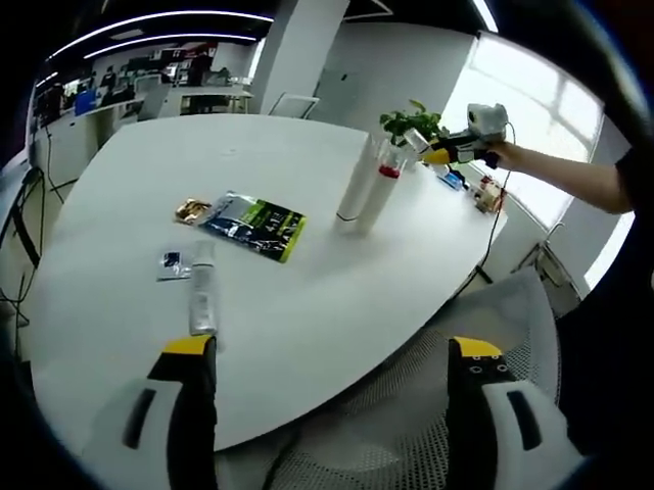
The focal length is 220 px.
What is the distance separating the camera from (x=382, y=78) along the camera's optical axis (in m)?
2.298

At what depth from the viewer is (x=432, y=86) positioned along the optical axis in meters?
1.903

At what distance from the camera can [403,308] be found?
0.296m

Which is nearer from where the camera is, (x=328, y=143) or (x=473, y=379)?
(x=473, y=379)

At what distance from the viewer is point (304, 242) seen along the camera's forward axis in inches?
13.28

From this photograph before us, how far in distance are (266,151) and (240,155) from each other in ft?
0.302

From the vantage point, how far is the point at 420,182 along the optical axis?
33.96 inches

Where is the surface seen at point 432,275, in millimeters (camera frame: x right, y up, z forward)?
(196, -59, 381)

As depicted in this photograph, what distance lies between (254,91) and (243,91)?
1.162 ft

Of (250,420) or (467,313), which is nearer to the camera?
(250,420)

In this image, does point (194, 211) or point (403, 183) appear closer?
point (194, 211)

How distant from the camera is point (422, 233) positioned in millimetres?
497

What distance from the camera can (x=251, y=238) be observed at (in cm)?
30.2

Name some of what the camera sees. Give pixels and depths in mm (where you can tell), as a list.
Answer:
- mesh chair (409,408)
- white tube (202,301): 182 mm
- glossy green-and-black foil pouch (253,225): 323 mm
- small gold packet (189,211): 296 mm

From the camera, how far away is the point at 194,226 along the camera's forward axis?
0.930 feet

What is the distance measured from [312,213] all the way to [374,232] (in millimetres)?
128

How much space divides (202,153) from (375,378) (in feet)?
2.021

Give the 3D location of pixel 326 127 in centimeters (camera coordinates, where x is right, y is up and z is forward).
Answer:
(-2.7, 69.6, 114.5)
